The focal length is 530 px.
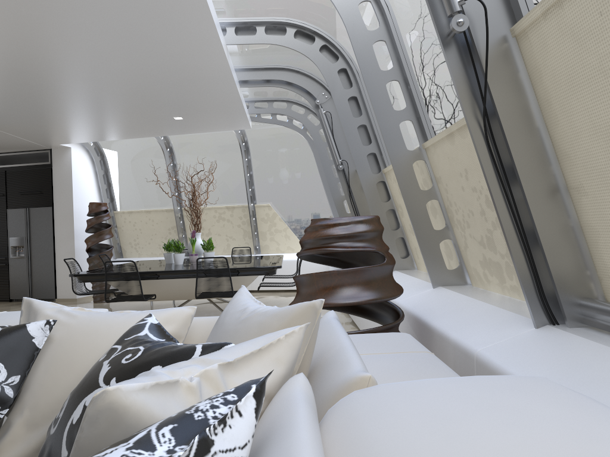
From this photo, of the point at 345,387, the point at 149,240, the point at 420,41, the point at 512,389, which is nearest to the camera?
the point at 512,389

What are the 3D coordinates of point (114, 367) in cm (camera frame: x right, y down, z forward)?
(-48, 35, 133)

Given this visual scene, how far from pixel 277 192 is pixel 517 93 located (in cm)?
833

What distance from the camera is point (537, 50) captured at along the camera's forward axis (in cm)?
195

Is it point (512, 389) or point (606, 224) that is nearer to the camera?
point (512, 389)

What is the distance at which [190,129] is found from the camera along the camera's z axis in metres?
8.67

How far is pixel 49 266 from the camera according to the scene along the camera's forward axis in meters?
10.0

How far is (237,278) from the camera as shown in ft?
21.5

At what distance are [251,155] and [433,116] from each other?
701 cm

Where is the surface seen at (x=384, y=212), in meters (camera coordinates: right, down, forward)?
(0.79, -0.16, 5.25)

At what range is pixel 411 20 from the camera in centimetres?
331

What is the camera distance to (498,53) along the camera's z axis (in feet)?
6.88

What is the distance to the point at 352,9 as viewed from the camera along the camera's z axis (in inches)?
146

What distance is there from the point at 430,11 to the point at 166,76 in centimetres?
418

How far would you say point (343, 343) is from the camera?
1.44 m

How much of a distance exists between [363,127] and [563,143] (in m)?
3.44

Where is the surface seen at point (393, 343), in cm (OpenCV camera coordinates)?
(36, 48, 218)

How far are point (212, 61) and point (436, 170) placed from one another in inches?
111

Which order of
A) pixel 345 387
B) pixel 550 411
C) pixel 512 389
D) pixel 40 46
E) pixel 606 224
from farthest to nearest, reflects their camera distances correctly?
pixel 40 46 → pixel 606 224 → pixel 345 387 → pixel 512 389 → pixel 550 411

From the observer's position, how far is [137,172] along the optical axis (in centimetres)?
1077

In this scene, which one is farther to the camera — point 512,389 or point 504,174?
point 504,174

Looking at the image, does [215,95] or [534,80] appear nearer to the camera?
[534,80]

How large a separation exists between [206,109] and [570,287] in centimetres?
606
